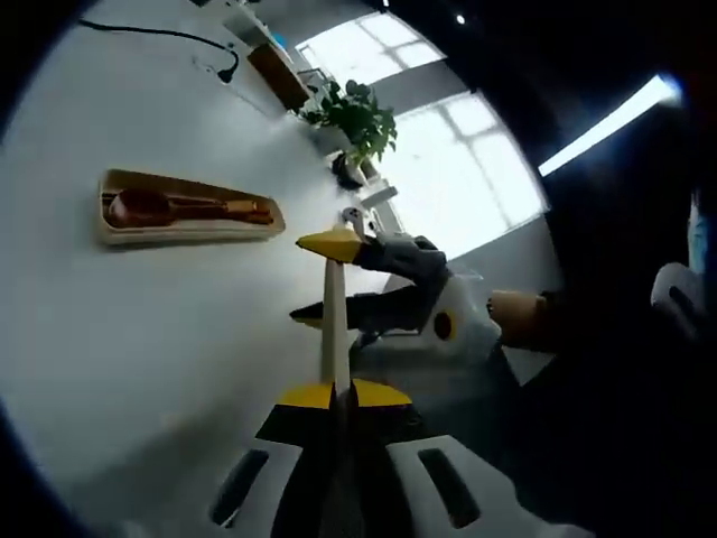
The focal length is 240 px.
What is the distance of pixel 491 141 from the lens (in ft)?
6.920

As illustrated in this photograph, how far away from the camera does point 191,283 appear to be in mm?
160

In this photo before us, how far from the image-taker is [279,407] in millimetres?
78

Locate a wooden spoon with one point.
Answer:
(139, 207)

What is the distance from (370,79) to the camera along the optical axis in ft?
7.882

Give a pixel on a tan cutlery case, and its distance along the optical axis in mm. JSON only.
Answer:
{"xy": [192, 233], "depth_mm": 163}

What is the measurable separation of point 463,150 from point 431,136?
397mm

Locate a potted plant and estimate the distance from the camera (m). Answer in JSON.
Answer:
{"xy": [356, 113], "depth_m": 0.820}

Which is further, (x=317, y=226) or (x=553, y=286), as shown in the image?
(x=553, y=286)

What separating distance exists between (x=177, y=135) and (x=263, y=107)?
0.411 meters

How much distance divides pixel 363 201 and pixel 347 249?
1.181m

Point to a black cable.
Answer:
(167, 30)

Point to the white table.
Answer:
(136, 336)

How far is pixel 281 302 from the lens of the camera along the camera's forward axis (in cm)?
27.2

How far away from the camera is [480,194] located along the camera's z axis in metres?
2.256

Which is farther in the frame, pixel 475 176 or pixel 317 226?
pixel 475 176

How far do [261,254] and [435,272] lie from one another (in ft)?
0.646

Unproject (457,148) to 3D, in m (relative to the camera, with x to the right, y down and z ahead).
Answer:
(1.208, -1.405, 2.237)

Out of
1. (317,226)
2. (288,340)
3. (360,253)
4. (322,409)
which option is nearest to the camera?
(322,409)

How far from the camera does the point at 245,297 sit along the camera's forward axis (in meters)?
0.217

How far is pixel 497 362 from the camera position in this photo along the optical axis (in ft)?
0.983

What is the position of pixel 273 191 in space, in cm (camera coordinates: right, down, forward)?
(-13.0, -13.6, 36.7)

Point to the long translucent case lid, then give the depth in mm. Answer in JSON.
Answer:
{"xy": [332, 326], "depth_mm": 139}
